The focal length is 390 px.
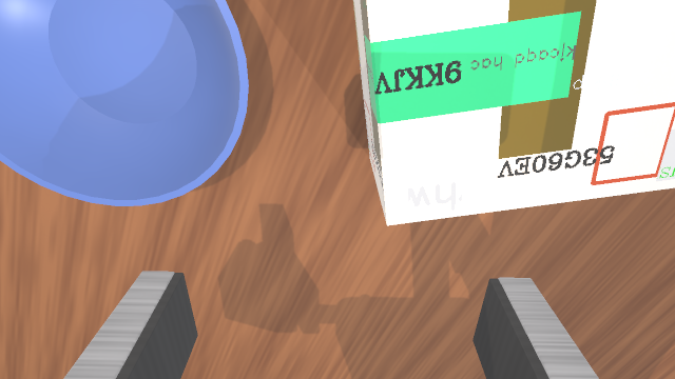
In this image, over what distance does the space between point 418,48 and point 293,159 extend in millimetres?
94

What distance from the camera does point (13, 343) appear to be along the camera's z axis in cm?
24.2

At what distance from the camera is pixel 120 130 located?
0.171 m

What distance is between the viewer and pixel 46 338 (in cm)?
24.0

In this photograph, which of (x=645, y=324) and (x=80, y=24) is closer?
(x=80, y=24)

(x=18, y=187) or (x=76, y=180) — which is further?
(x=18, y=187)

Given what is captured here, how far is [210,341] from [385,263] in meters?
0.124

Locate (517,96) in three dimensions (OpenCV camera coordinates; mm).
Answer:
(53, -28, 115)

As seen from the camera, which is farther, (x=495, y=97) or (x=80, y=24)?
(x=80, y=24)

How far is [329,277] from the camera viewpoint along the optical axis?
224 mm

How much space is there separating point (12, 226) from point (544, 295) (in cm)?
30.0

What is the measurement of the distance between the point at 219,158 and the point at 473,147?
3.66 inches

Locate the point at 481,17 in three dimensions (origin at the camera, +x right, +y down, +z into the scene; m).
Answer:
(0.039, -0.046, 0.104)

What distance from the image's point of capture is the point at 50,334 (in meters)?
0.239

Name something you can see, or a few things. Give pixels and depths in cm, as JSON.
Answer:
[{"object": "bowl", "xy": [119, 95], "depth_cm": 16.6}]

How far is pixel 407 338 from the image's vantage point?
251mm

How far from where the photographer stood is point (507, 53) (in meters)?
0.109

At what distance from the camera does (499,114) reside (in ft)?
0.387
